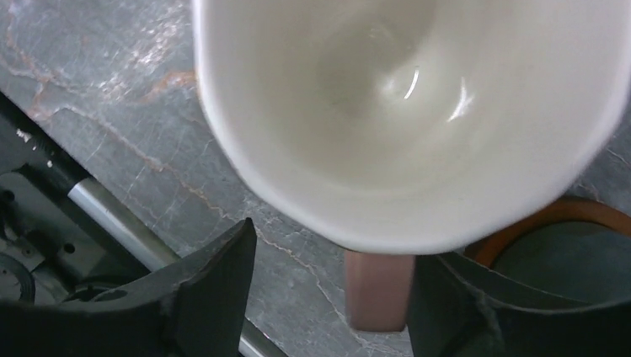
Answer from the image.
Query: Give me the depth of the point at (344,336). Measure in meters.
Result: Roughly 0.22 meters from the viewpoint.
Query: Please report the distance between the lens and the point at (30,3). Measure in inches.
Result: Roughly 7 inches.
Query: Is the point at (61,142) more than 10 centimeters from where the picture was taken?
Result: yes
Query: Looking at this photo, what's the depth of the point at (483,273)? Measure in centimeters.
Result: Roughly 9 centimeters.
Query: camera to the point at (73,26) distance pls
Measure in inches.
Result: 7 inches.
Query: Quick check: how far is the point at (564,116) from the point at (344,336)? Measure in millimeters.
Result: I'd say 184 millimeters.
